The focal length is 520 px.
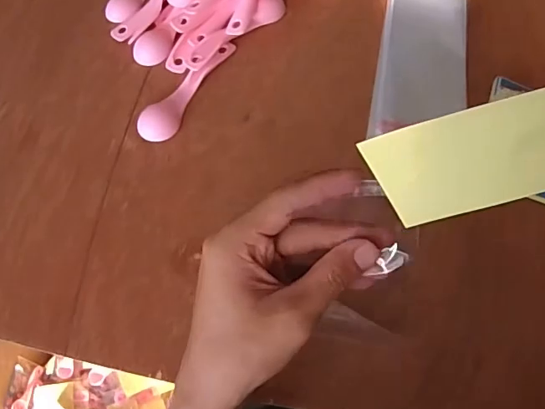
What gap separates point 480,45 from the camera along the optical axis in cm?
44.5

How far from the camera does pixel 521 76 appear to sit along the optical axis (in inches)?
16.95

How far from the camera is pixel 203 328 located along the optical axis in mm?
256

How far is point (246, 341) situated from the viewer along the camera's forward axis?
0.248 meters

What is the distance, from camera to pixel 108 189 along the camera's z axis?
1.332 feet

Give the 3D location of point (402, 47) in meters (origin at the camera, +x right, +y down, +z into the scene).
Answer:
(0.109, -0.142, 0.434)

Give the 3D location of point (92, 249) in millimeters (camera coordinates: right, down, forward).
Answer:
(-141, 30, 387)

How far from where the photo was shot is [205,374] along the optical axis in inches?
10.10

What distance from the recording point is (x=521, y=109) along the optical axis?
0.181 m

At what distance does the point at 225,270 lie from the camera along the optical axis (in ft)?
0.824

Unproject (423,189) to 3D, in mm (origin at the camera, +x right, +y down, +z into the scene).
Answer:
(66, -8, 223)

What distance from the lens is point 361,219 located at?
26.6 centimetres
